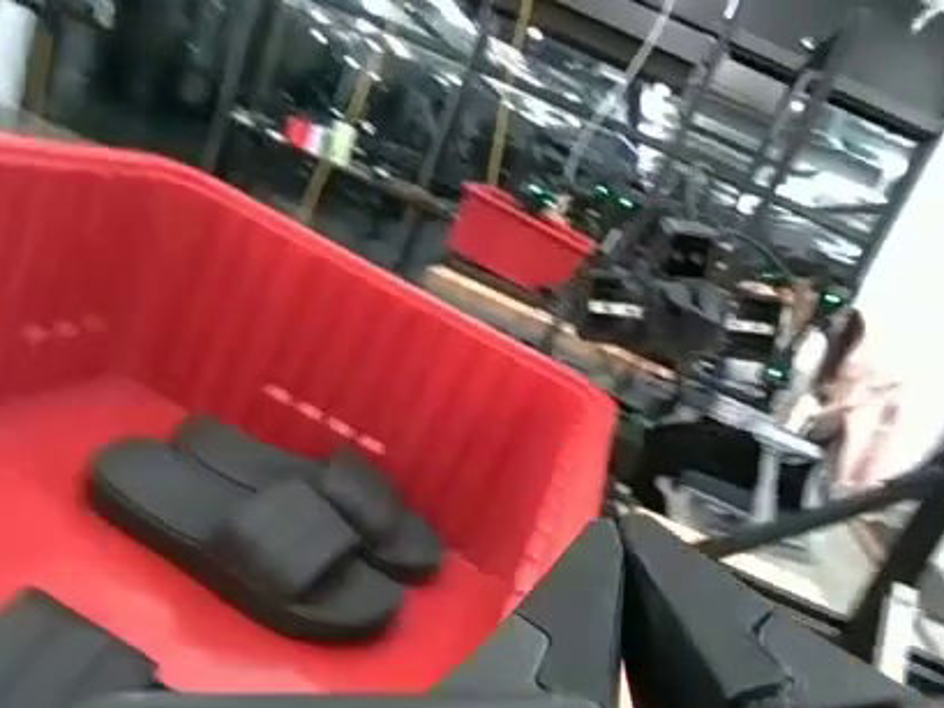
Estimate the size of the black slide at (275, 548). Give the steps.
Physical size ≈ 23.8 cm
Opposite edges: (120, 442), (387, 624)
Size in the image = √((387 − 120)² + (624 − 442)²) = 323 px
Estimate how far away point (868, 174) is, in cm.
480.3
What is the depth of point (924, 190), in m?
4.558
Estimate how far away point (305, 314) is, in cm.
66.5
